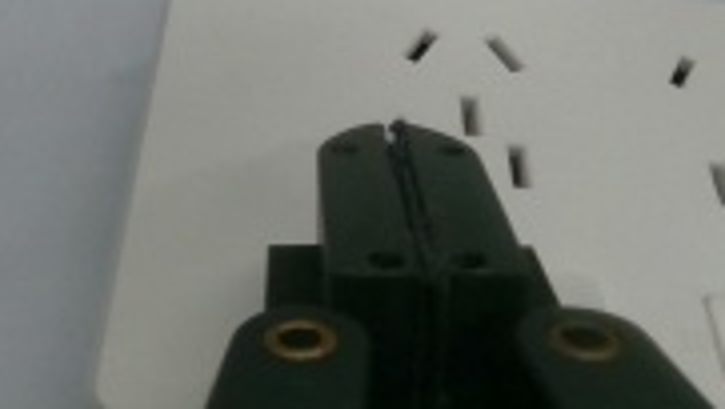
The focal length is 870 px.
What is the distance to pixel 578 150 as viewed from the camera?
0.135 m

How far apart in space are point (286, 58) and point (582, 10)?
5.5cm

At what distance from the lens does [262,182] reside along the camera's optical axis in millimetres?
122

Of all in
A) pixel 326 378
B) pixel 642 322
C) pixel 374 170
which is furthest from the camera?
pixel 642 322

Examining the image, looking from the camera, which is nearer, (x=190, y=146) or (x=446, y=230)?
(x=446, y=230)

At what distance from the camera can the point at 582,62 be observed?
146mm

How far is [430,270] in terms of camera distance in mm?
82

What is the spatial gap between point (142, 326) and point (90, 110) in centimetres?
6.2

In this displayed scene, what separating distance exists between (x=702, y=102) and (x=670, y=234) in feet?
0.096

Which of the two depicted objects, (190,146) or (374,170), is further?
(190,146)

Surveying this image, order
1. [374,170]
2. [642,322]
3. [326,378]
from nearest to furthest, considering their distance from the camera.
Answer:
1. [326,378]
2. [374,170]
3. [642,322]

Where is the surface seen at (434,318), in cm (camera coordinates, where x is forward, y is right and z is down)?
(8.1, 0.6, 1.0)

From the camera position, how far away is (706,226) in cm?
13.0

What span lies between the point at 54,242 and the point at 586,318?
0.091 metres

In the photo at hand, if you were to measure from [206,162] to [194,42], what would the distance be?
0.024 metres

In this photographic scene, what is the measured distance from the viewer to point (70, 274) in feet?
0.443

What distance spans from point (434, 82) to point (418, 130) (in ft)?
0.108

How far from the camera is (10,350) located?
0.126 m

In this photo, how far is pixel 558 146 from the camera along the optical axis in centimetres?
13.5

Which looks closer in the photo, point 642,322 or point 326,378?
point 326,378

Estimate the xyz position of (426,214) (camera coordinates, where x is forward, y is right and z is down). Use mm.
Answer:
(89, 6, 1)

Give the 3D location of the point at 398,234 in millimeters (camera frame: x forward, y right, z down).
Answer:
(85, 3, 3)

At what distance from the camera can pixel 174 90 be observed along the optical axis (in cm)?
13.0
